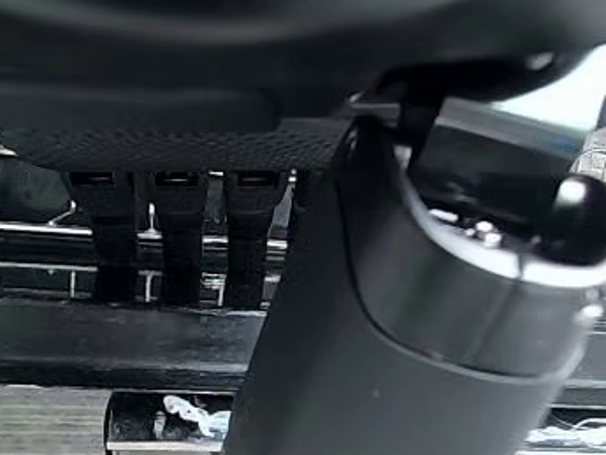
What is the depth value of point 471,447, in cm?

6.4

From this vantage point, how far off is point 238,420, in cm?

7.5

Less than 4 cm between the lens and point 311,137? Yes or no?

No

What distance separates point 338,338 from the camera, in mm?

62

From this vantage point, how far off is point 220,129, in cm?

6.5

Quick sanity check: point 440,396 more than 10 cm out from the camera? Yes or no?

No

